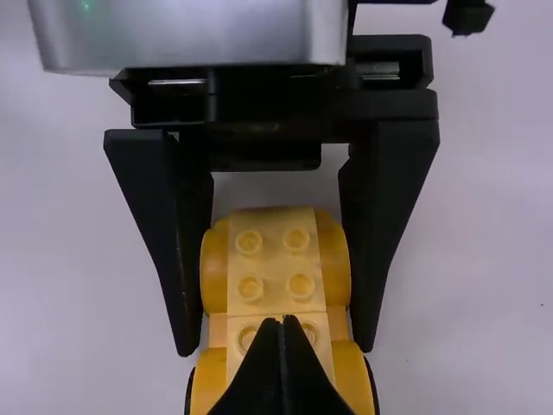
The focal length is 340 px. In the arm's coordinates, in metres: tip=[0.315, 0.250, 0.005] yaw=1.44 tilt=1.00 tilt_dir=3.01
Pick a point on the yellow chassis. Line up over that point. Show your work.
Yellow chassis: pixel (276, 270)
Spot straight below the gripper: (280, 358)
Offset right in the picture ≈ -0.002 m
Offset up in the picture ≈ 0.021 m
Picture right, in the arm's axes = (cos(yaw), sin(yaw)) = (cos(1.44), sin(1.44)) = (0.130, 0.991)
Picture up, in the arm's axes = (-sin(yaw), cos(yaw)) = (-0.991, 0.130)
Move = offset right × picture right + offset up × picture up = -0.002 × (0.130, 0.991) + 0.021 × (-0.991, 0.130) = (-0.021, 0.001) m
Target = tip + move = (0.315, 0.250) + (-0.021, 0.001) = (0.294, 0.251) m
Length of the move = √((-0.021)² + 0.001²) = 0.021 m
Already lined up (within 0.02 m)? 0.021 ≥ 0.02, so no
